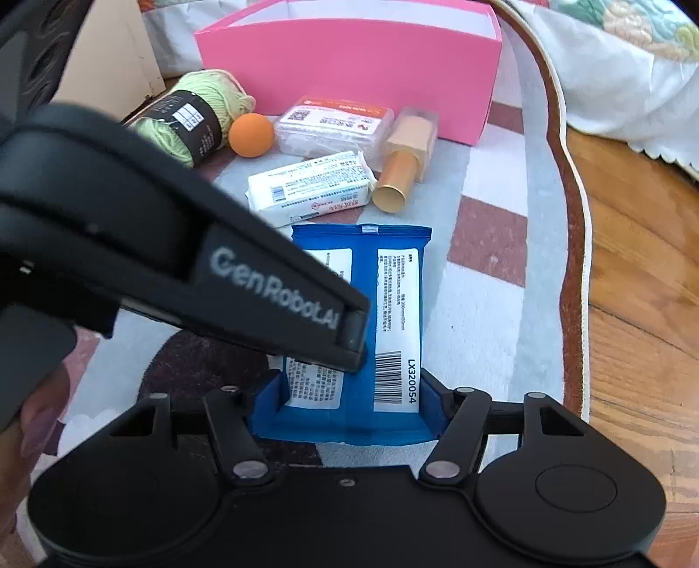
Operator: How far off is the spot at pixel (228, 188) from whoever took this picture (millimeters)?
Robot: approx. 241 millimeters
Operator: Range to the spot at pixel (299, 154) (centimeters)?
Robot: approx. 25.2 centimeters
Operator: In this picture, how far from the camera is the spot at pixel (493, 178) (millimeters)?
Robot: approx. 241 millimeters
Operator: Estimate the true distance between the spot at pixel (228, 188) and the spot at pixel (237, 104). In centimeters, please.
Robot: approx. 8.4 centimeters
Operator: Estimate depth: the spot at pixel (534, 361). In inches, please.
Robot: approx. 6.6 inches
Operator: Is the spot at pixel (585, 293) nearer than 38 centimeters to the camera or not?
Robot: yes
